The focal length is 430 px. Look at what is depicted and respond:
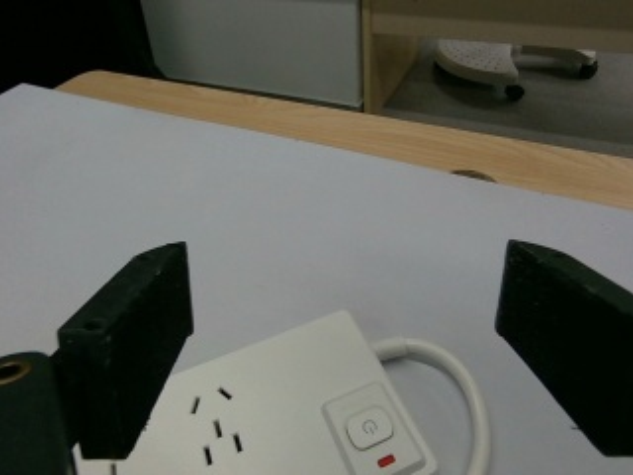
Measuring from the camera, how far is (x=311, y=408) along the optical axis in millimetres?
182

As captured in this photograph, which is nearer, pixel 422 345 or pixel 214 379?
pixel 214 379

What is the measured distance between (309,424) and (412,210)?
0.568 feet

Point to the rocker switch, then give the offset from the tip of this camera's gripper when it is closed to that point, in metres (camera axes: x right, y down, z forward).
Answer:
(368, 426), offset (0.015, 0.070, 0.062)

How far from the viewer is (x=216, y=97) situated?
50.1cm

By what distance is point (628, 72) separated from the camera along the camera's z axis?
1.669 metres

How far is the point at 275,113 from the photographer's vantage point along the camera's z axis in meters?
0.461

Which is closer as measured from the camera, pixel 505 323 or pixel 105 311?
pixel 105 311

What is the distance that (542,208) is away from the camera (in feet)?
0.966

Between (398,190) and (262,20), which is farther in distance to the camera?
(262,20)

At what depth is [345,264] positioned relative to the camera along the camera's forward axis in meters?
0.272

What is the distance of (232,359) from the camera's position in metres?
0.203

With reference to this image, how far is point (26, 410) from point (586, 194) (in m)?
0.372

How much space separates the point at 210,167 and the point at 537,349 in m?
0.315

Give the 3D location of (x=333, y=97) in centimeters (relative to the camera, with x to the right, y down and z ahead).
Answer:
(6.0, -49.8, 153.7)

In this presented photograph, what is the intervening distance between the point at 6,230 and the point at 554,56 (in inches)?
78.40

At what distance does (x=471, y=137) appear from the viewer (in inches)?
15.77

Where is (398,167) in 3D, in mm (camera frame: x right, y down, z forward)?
(65, -56, 342)
